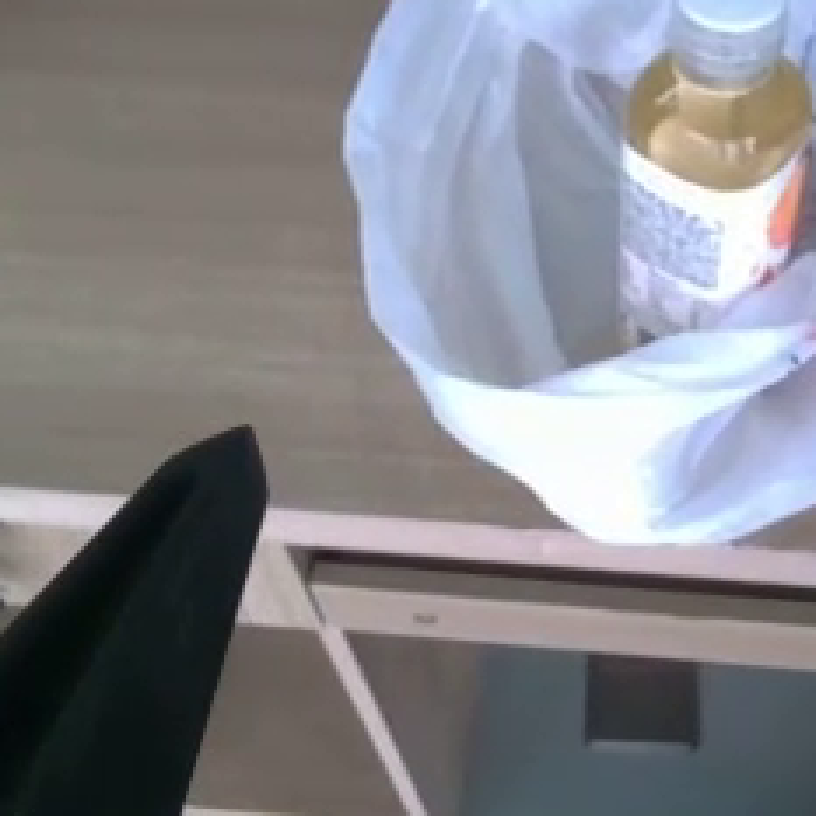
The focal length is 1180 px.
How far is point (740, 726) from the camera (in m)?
1.17
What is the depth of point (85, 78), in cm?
63.0
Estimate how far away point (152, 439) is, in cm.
49.7
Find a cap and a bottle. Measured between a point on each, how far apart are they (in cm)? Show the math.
Cap: pixel (730, 1), depth ≈ 37.7 cm
Bottle: pixel (723, 99), depth ≈ 39.4 cm
Difference across the image ≈ 2.6 cm
Depth difference = 39.4 - 37.7 = 1.7 cm
Total distance = √(difference across the image² + depth difference²) = √(2.6² + 1.7²) = 3.1 cm
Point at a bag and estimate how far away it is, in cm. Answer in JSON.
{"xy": [677, 439], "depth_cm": 43.6}
